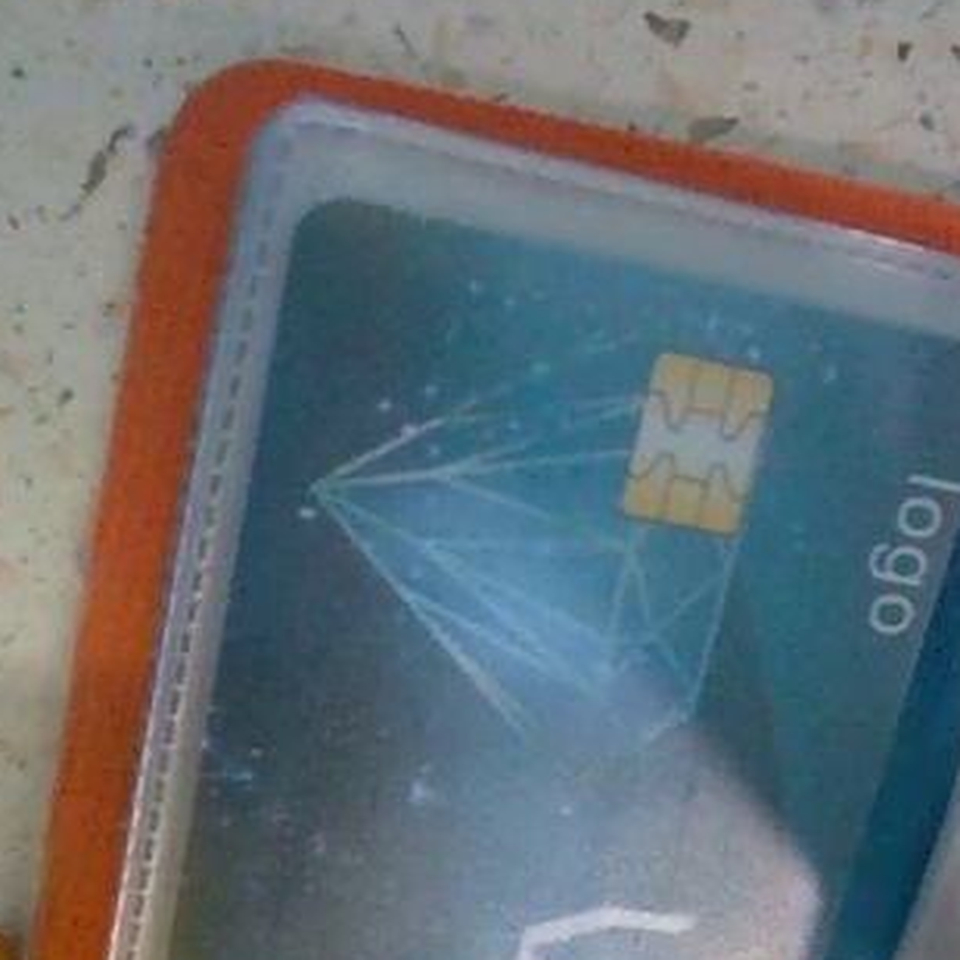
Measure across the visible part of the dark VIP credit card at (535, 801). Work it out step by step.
True size ~ 5.2 cm
Edge pixels: (204, 741), (920, 872)
Size in the image = sqrt((920 - 204)**2 + (872 - 741)**2) = 728 px
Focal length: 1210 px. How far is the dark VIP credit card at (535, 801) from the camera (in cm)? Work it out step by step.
Distance = focal length * true size / size in the image = 1210 * 5.2 / 728 = 8.6 cm
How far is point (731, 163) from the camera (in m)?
0.084
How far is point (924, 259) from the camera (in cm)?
8.1
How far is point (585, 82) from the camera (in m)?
0.085
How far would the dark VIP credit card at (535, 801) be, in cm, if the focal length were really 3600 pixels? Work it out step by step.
Distance = focal length * true size / size in the image = 3600 * 5.2 / 728 = 25.7 cm
